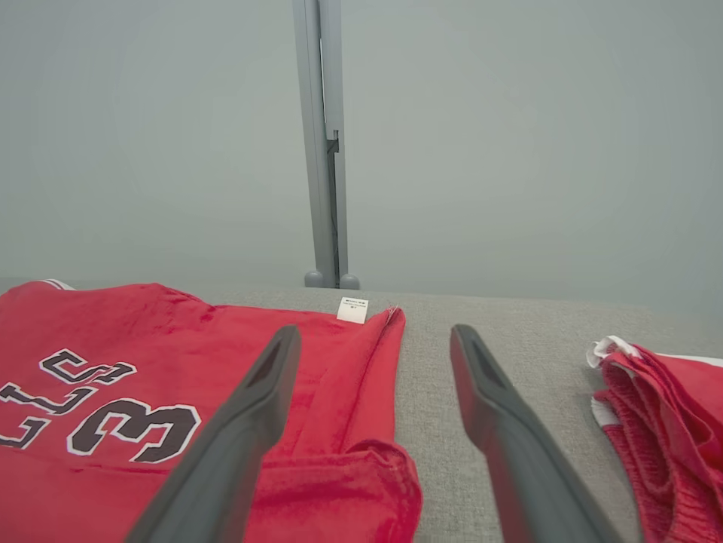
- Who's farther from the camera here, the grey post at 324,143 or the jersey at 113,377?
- The grey post.
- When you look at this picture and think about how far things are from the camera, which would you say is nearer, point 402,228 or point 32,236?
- Point 402,228.
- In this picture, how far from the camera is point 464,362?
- 3.6 inches.
